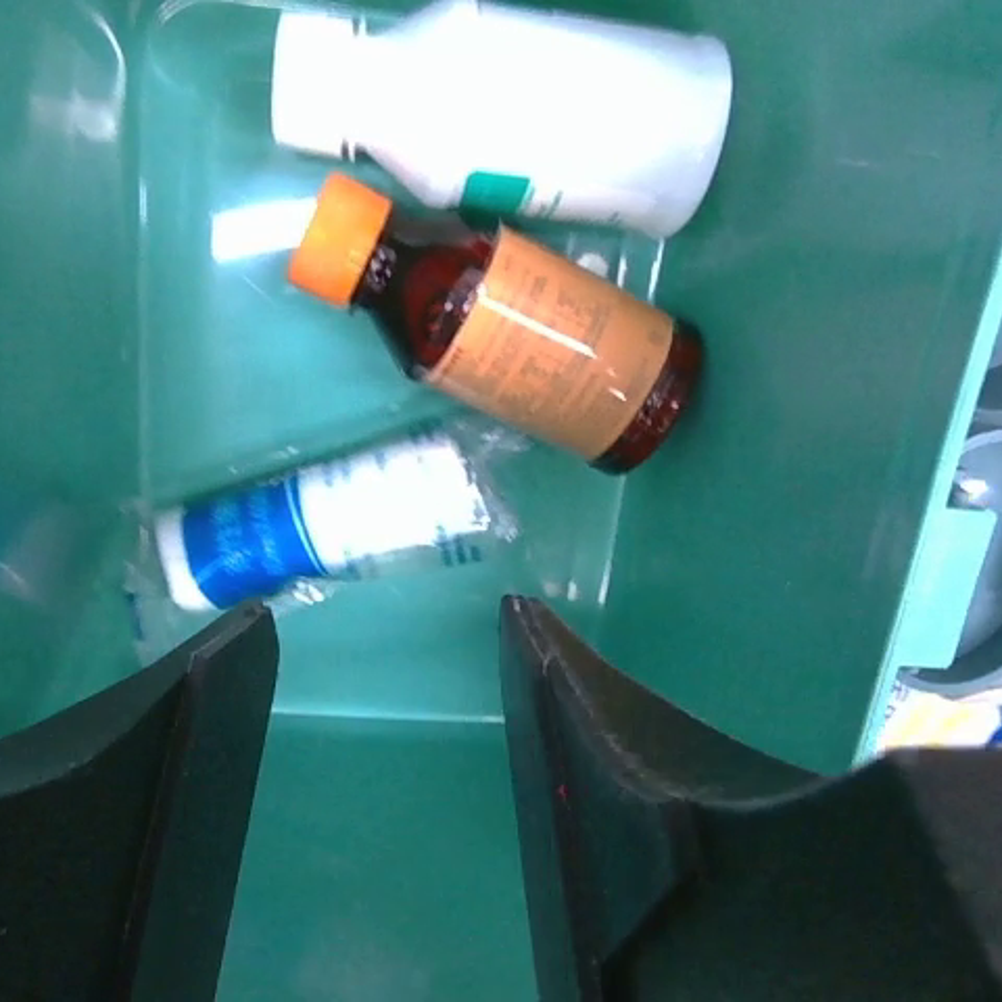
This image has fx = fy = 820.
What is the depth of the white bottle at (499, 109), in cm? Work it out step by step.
True span ~ 9.8 cm
Opposite edges: (275, 79), (724, 140)
Span in the image = sqrt((724 - 275)**2 + (140 - 79)**2) = 453 px
Distance from the camera = focal length * true span / span in the image = 820 * 9.8 / 453 = 17.7 cm
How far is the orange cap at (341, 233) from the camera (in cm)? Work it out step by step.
True span ~ 2.7 cm
Opposite edges: (315, 293), (363, 184)
Span in the image = sqrt((363 - 315)**2 + (293 - 184)**2) = 119 px
Distance from the camera = focal length * true span / span in the image = 820 * 2.7 / 119 = 18.6 cm
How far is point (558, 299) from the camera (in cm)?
18.7
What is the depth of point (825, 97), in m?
0.149
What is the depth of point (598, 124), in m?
0.176
